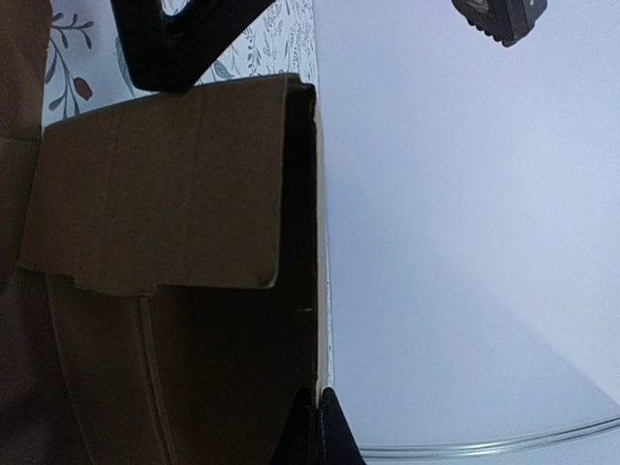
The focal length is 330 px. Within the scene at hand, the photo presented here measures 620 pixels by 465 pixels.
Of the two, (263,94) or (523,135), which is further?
(523,135)

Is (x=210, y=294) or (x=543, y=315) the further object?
(x=543, y=315)

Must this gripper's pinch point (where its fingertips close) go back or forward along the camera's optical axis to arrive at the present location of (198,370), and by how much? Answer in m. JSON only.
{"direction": "forward", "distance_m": 0.040}

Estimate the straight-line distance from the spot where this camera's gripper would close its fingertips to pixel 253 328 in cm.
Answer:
4.5

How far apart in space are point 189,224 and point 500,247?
672 millimetres

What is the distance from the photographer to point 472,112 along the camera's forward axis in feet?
1.875

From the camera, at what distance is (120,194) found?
0.247ft

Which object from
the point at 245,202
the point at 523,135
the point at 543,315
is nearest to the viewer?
the point at 245,202

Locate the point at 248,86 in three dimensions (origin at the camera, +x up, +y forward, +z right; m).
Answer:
(0.035, 0.074, -0.015)

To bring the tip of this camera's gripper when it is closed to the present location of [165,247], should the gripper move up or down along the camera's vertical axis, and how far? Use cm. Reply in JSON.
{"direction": "up", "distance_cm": 4.9}

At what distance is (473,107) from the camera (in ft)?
1.867

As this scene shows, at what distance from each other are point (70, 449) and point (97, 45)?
169mm

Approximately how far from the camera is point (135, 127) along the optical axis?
7.7 cm

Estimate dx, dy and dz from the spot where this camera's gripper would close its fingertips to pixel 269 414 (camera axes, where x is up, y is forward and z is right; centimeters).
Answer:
(-2.5, 3.2, -1.9)

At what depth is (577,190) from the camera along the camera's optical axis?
1.781ft

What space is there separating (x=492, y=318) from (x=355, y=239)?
0.350 metres

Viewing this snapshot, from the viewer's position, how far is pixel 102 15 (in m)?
0.106

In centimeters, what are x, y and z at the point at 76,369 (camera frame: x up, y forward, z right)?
(-5.3, 9.6, -8.9)

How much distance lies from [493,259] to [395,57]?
453 mm

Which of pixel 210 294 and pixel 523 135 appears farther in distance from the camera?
pixel 523 135

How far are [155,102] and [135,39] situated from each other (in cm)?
2.1

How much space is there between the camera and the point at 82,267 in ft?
0.246

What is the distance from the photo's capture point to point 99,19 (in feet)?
0.346

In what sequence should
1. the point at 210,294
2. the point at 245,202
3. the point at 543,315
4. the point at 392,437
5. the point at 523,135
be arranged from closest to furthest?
the point at 245,202, the point at 210,294, the point at 523,135, the point at 543,315, the point at 392,437

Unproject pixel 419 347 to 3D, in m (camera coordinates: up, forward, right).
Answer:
(-0.255, 0.664, 0.237)

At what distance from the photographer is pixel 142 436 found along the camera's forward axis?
0.107 meters

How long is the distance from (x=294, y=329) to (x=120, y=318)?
0.217 ft
